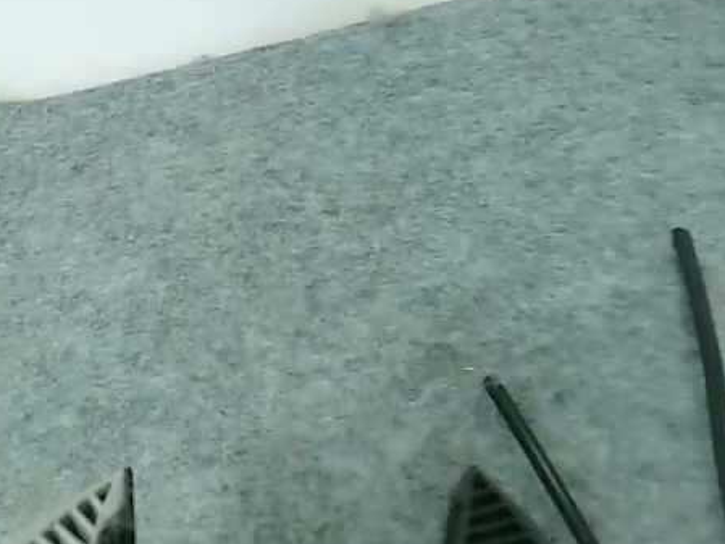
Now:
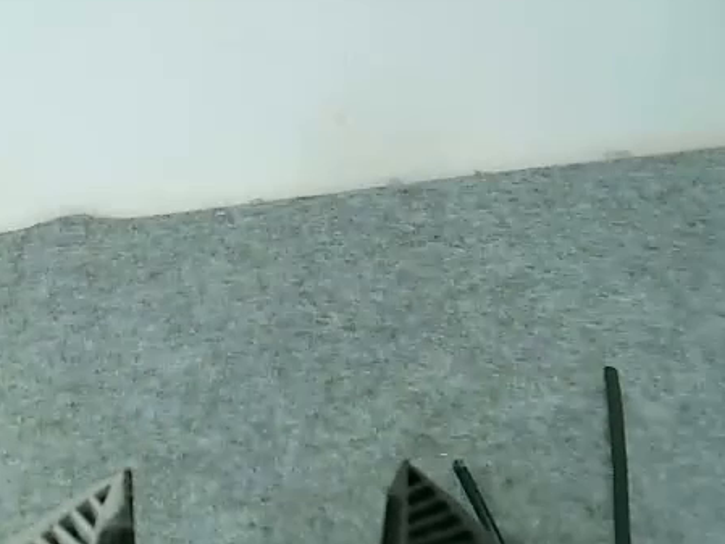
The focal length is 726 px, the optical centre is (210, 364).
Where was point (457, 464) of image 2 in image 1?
[490, 381]
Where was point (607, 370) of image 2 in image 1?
[677, 233]
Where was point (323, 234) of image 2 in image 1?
[289, 93]
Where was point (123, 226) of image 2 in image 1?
[36, 110]
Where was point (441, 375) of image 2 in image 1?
[457, 261]
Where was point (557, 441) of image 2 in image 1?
[619, 336]
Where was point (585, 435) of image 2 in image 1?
[655, 323]
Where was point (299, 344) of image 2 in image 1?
[269, 240]
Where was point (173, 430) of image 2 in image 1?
[115, 370]
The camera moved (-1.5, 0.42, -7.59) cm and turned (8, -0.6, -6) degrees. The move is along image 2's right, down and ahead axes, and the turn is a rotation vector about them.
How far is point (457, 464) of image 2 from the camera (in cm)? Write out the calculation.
Match in image 1: (490, 381)
Lens distortion: small
Corrected for the turn = (490, 381) rotated by (-8, 0.6, 6) degrees = (495, 514)
Shift in y = 514 - 464 = 50 px
Pixels from centre = 514 - 364 = 150 px
Depth = (focal length * move down - pixels from centre * move ahead) / shift = (726 * 0.42 - 150 * (-7.59)) / 50 = (304.92 - (-1138.5)) / 50 = 1443.42 / 50 = 28.9 cm
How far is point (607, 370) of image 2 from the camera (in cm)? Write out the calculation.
Match in image 1: (677, 233)
Lens distortion: small
Corrected for the turn = (677, 233) rotated by (-8, 0.6, 6) degrees = (689, 384)
Shift in x = 689 - 607 = 82 px
Pixels from centre = 689 - 210 = 479 px
Depth = (focal length * move right - pixels from centre * move ahead) / shift = (726 * (-1.5) - 479 * (-7.59)) / 82 = (-1089 - (-3635.61)) / 82 = 2546.61 / 82 = 31.1 cm
